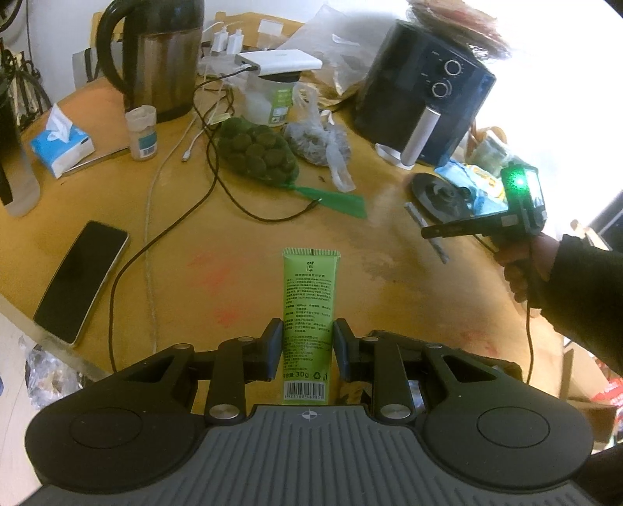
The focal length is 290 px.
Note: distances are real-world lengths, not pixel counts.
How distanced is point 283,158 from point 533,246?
1.061 ft

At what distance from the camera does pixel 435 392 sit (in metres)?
0.074

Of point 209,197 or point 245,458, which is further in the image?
point 209,197

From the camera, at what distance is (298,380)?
0.403ft

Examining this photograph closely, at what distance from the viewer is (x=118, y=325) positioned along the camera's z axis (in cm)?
20.8

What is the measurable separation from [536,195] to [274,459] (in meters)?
0.372

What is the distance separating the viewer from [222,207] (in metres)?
0.305

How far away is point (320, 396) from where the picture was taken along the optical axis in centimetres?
12.2

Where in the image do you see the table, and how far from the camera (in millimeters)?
[241,248], 288 millimeters

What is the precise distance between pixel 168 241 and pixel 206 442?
0.254 m

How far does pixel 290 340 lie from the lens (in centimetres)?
12.6

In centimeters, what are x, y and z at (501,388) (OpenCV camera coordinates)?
(5.1, 3.5, 6.2)

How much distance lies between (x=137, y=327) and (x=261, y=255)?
142 mm

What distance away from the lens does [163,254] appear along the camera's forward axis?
254mm

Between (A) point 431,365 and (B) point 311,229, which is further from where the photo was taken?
(B) point 311,229

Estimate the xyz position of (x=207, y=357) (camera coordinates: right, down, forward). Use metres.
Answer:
(-0.037, 0.033, 0.091)

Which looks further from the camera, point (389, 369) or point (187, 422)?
point (389, 369)

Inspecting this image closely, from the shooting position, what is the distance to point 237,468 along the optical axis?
4.2 centimetres
